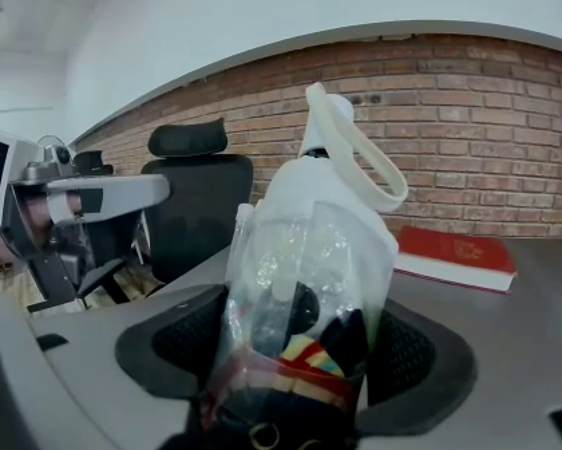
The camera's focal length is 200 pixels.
Is the separation between point x=446, y=56 and the camera under 0.21 meters? Yes or no?
No.
Report the depth value at point x=392, y=150. Measure in m. Just the number.
0.637
Can you tell how far point x=145, y=162 is from the camera? Measure in m. Just the number.
1.419
What's nearer the camera in this picture, point x=129, y=289 or point x=242, y=172?
point x=242, y=172
Point x=288, y=97 is how far from the camera? Measure in m. Just the number.
0.739
If I'm looking through this camera, how far away is point x=415, y=281? Measure in m. Just the number.
0.386
In the actual world, point x=242, y=172 is how far from point x=392, y=150? Measure in m. Just the number.
0.584
